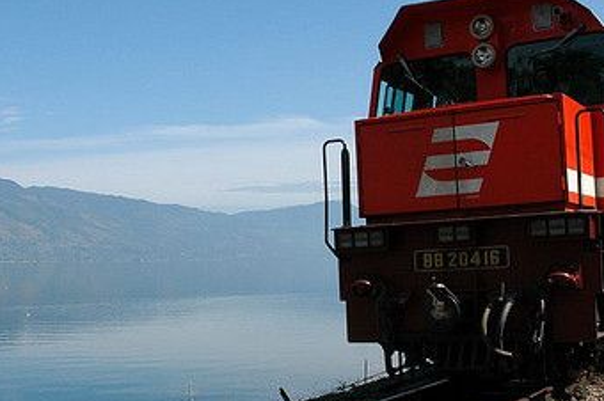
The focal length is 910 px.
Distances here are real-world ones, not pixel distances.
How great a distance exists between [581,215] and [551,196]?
44 cm

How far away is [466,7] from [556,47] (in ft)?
3.29

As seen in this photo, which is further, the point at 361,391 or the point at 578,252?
the point at 361,391

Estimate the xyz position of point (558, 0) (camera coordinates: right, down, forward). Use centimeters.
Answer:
(254, -197, 909)

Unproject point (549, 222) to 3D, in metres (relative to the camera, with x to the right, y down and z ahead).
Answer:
(2.22, 0.20, 8.19)

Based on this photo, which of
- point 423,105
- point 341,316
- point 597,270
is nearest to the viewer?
point 597,270

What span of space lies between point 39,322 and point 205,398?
104 feet

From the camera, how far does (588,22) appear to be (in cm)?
908

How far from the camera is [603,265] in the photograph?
838 cm

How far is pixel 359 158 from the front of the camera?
367 inches

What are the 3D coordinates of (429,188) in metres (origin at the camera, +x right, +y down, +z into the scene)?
(1.26, -0.11, 9.02)

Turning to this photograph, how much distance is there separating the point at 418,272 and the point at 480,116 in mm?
1624

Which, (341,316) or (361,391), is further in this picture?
(341,316)

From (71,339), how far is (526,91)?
103ft

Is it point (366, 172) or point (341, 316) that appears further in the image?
point (341, 316)

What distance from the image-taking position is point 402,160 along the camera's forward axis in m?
9.12

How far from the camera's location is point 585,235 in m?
8.05

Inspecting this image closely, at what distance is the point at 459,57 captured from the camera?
9551mm

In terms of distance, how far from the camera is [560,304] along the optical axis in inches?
330

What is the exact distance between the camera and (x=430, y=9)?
31.6ft

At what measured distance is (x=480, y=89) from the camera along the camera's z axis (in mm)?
9347

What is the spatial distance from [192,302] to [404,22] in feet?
187

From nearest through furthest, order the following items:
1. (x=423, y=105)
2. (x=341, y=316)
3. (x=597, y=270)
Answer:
1. (x=597, y=270)
2. (x=423, y=105)
3. (x=341, y=316)
